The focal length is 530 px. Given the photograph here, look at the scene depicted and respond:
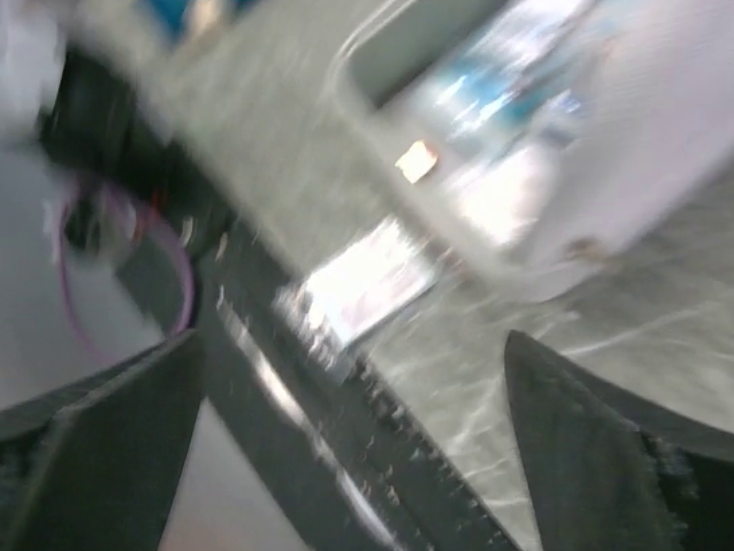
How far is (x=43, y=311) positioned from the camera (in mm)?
480

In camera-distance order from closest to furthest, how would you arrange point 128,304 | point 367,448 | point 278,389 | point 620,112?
point 620,112
point 367,448
point 278,389
point 128,304

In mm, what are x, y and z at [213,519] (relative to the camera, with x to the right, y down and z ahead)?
(-118, 186, 401)

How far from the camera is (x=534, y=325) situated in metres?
0.380

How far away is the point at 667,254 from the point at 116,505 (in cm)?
38.1

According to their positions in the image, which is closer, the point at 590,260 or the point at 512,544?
the point at 590,260

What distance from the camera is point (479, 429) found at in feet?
1.225

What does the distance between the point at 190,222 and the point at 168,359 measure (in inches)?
14.34

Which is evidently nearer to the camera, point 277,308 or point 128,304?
point 277,308

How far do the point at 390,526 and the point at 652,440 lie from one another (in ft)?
1.096

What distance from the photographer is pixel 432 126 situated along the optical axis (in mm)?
436

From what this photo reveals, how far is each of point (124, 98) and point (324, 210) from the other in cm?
17.1

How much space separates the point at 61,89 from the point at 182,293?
0.582 feet

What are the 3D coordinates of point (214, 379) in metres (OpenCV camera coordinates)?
(-0.123, 0.084, 0.425)

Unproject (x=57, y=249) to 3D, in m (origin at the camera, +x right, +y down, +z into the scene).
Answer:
(-0.290, -0.025, 0.493)

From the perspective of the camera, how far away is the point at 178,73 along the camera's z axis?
0.513 m

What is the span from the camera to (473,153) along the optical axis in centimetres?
41.6

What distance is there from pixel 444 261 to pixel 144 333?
0.852ft

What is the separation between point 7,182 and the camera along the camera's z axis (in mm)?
531

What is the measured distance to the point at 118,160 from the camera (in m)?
0.405

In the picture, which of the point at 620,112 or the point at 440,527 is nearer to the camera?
the point at 620,112

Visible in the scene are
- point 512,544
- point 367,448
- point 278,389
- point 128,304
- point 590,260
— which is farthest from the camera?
point 128,304

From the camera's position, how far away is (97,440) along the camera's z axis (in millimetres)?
92
